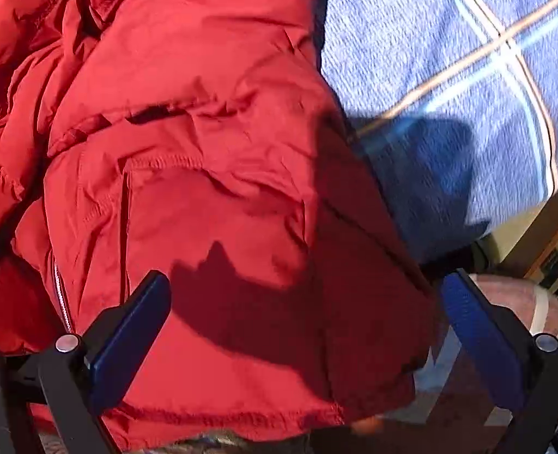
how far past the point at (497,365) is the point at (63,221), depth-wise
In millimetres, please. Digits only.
189

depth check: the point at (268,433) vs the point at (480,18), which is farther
point at (480,18)

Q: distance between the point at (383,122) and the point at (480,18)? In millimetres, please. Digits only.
113

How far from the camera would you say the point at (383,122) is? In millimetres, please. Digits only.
210

